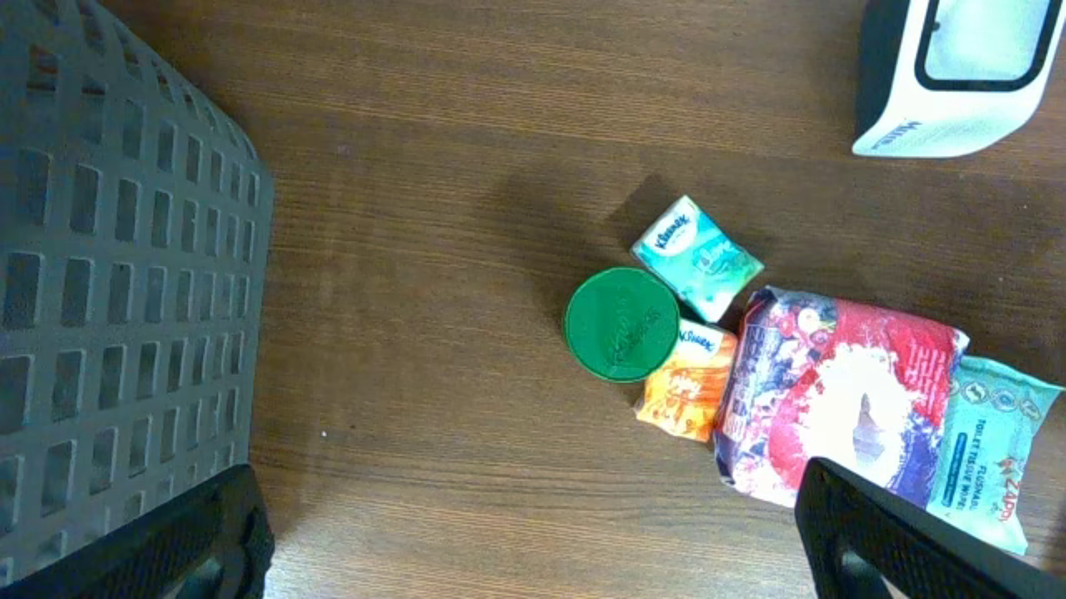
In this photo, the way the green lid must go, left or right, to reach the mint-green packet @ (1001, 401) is right.
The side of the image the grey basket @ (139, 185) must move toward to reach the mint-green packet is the right.
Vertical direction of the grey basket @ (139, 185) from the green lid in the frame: up
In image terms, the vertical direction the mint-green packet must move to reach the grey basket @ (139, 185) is up.
